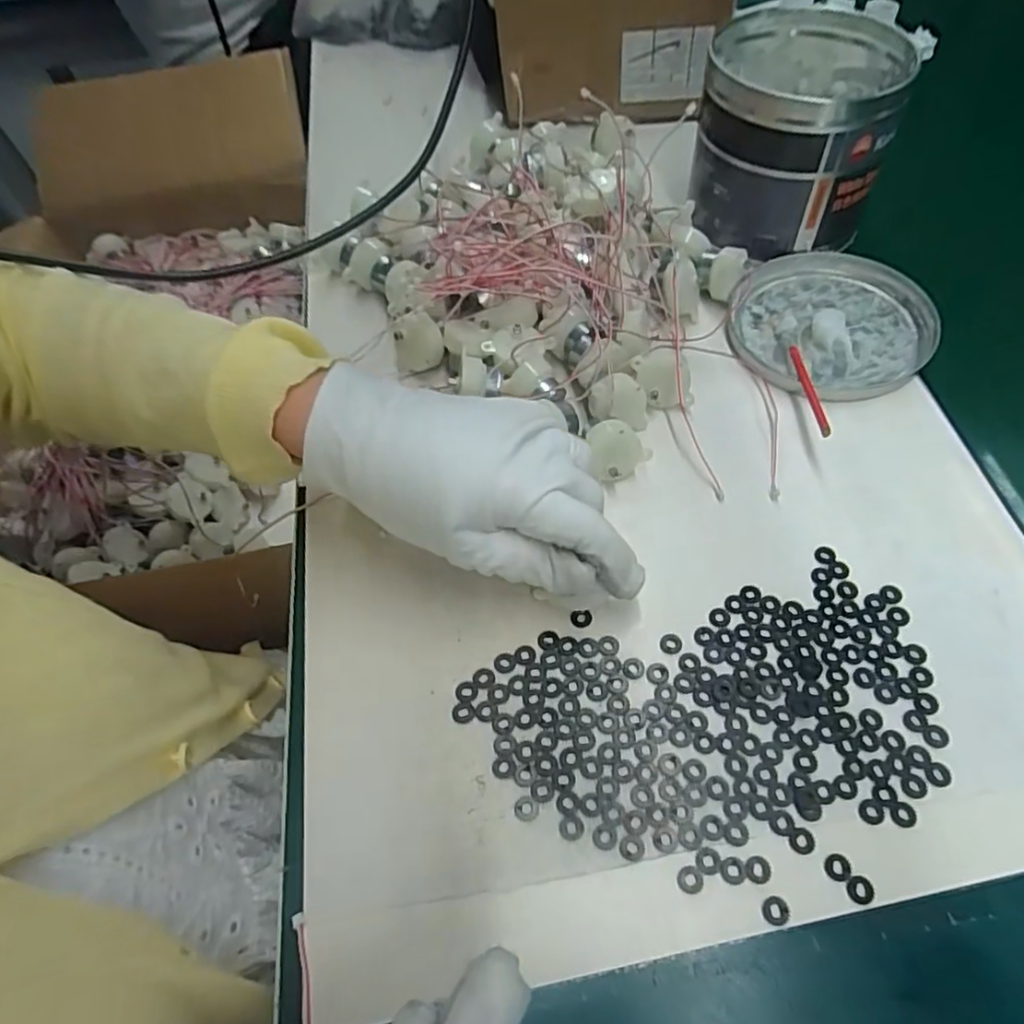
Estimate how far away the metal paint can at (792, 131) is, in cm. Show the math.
Opposite edges: (779, 0), (779, 256)
Real size ~ 17.9 cm
Size in pixels = 256 - 0 = 256 px
Focal length ~ 600 px
Depth = focal length * real size / size in pixels = 600 * 17.9 / 256 = 42.0 cm
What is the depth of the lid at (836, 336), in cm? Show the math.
Opposite edges: (725, 326), (940, 326)
Real size ~ 14.3 cm
Size in pixels = 940 - 725 = 215 px
Depth = focal length * real size / size in pixels = 600 * 14.3 / 215 = 39.9 cm
